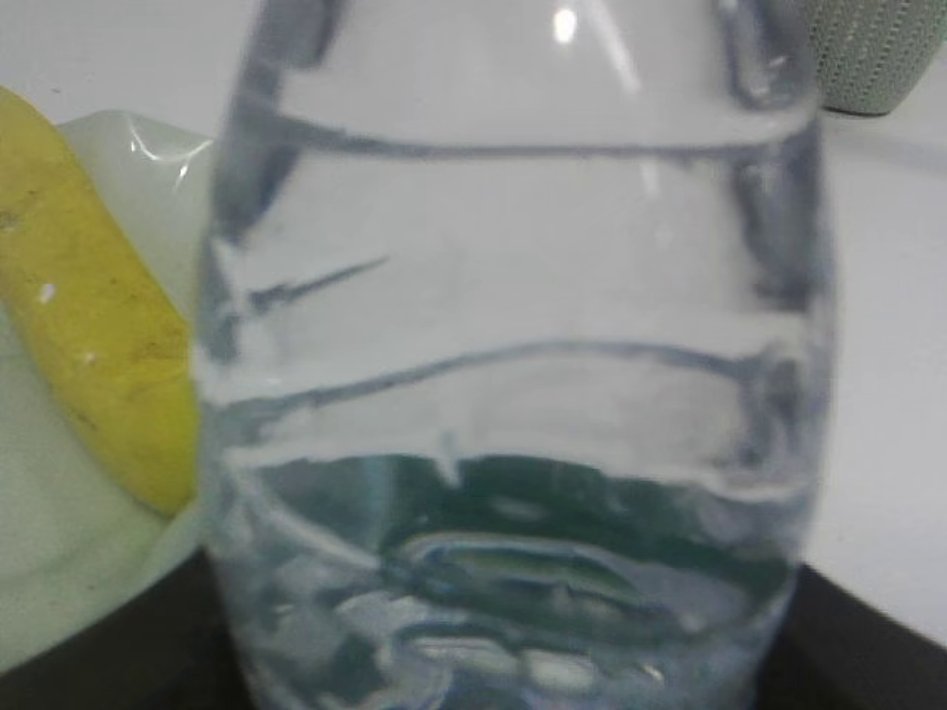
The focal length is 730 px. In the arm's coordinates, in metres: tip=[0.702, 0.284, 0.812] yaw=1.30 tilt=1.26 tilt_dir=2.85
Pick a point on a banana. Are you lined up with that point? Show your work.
Banana: at (104, 333)
Where the gripper would land if it went straight down: (464, 700)
Error right in the image ~ -0.099 m
Error up in the image ~ 0.075 m
Image right, in the arm's axes = (cos(yaw), sin(yaw)) = (cos(1.30), sin(1.30)) = (0.267, 0.964)
Image up, in the arm's axes = (-sin(yaw), cos(yaw)) = (-0.964, 0.267)
Move = error right * image right + error up * image up = -0.099 * (0.267, 0.964) + 0.075 * (-0.964, 0.267) = (-0.099, -0.075) m
New position = tip + move = (0.702, 0.284) + (-0.099, -0.075) = (0.603, 0.209) m
Length of the move = sqrt((-0.099)**2 + (-0.075)**2) = 0.124 m
Lined up (within 0.02 m)? 0.124 >= 0.02, so no
